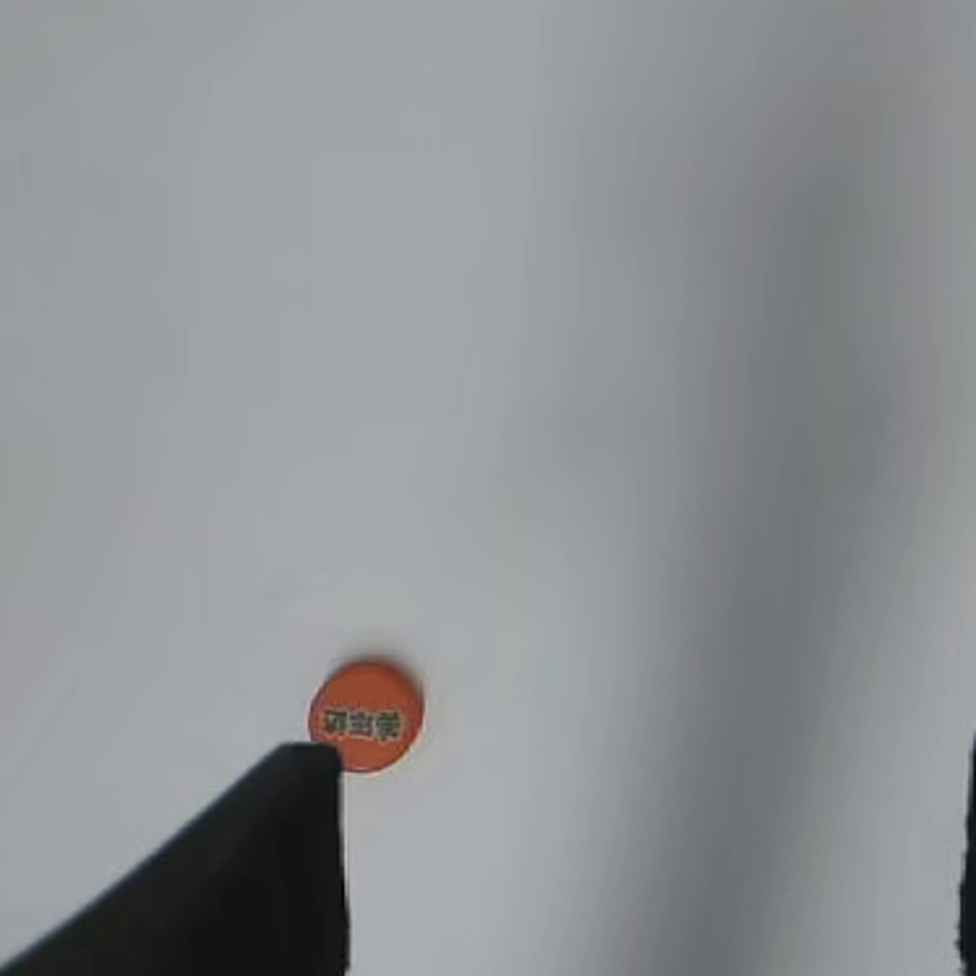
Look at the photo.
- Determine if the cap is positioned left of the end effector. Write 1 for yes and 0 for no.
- 1
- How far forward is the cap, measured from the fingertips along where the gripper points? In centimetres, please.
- 21.0 cm
